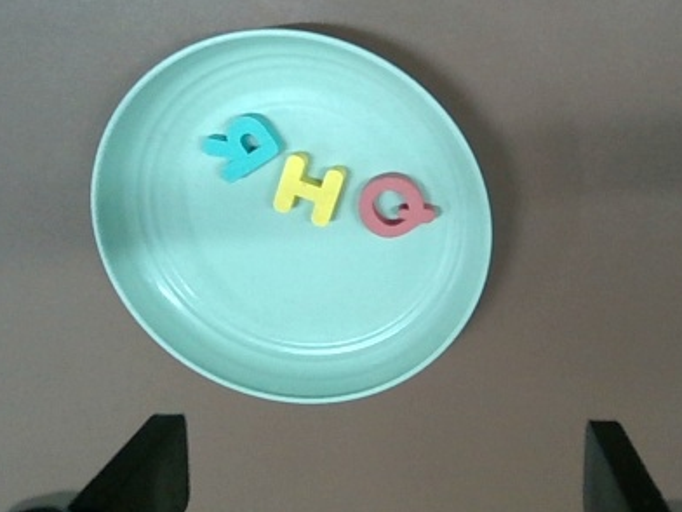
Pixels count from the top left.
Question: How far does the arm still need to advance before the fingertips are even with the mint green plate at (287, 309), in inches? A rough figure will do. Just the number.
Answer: 8

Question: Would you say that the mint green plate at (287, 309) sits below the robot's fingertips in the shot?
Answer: no

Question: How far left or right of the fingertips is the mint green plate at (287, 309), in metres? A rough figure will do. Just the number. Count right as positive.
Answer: -0.07

